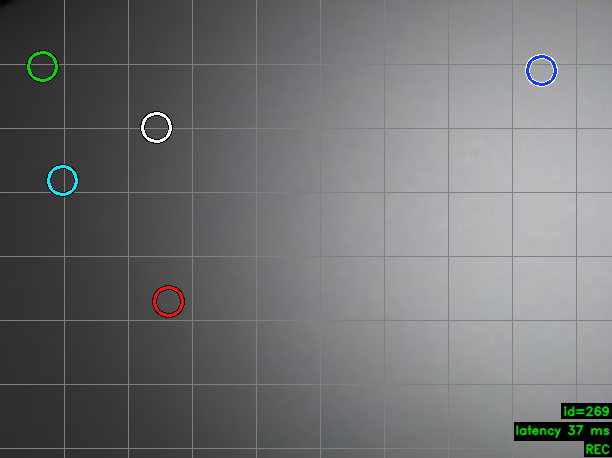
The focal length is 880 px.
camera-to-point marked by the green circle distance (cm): 41
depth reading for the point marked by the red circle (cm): 30
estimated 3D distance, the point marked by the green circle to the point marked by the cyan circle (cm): 9
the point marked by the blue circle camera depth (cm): 39
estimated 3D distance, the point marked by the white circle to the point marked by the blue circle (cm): 17
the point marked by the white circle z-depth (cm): 37
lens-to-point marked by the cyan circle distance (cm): 35
